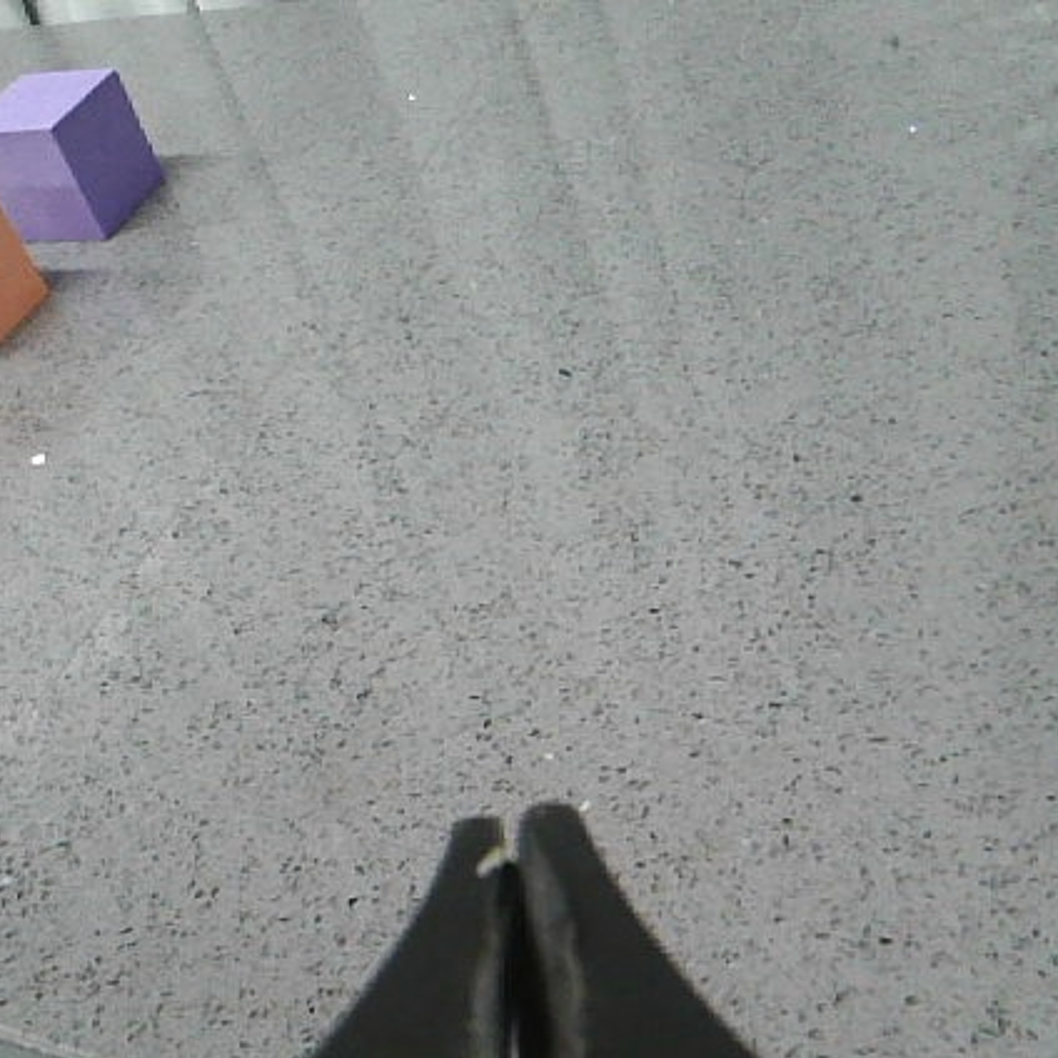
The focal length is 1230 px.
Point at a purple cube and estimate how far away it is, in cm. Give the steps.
Position in the image: (61, 150)
Edges: (18, 79), (119, 227)
Span in pixels = sqrt((119 - 18)^2 + (227 - 79)^2) = 179 px
Actual span: about 8.6 cm
Depth = focal length * actual span / span in pixels = 1230 * 8.6 / 179 = 59.1 cm
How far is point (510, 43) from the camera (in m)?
0.669
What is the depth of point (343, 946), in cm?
31.1
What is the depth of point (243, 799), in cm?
35.0
